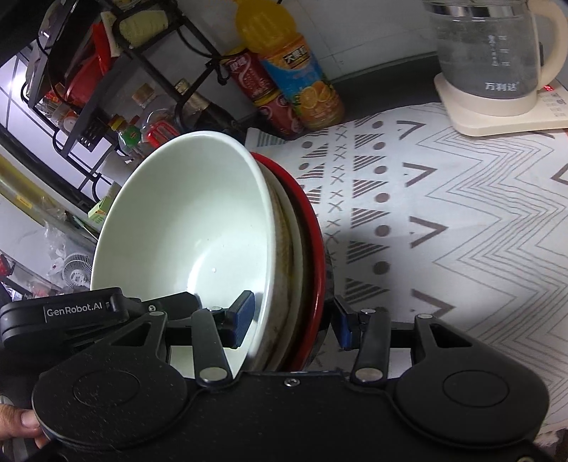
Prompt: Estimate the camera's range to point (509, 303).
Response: Approximately 16.5cm.

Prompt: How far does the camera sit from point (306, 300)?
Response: Approximately 10.7cm.

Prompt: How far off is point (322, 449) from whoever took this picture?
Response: Approximately 3.6cm.

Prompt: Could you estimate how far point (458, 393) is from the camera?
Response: Approximately 4.3cm.

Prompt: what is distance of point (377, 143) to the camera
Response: Approximately 34.1cm.

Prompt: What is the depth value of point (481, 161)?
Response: Approximately 24.1cm.

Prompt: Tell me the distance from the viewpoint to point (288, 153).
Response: Approximately 43.6cm.

